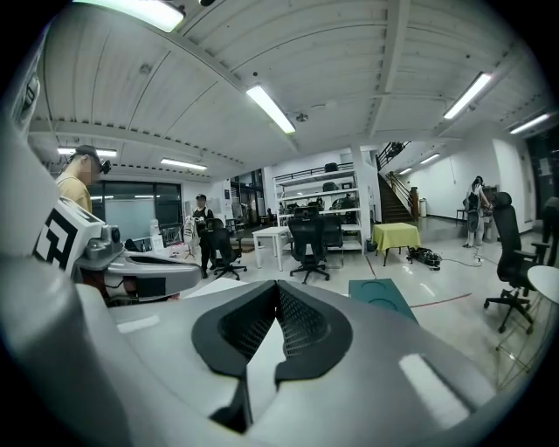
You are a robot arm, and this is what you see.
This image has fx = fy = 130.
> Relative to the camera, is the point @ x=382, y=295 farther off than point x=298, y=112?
No.
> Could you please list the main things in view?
Gripper, office chairs, tables, shelves, stairs, people, ceiling lights
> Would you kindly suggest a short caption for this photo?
A robot gripper's view of a workshop
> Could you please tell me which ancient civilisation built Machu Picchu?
Machu Picchu was built by the Inca.
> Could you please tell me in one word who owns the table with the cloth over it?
Unknown
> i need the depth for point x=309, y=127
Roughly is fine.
2.6 m.
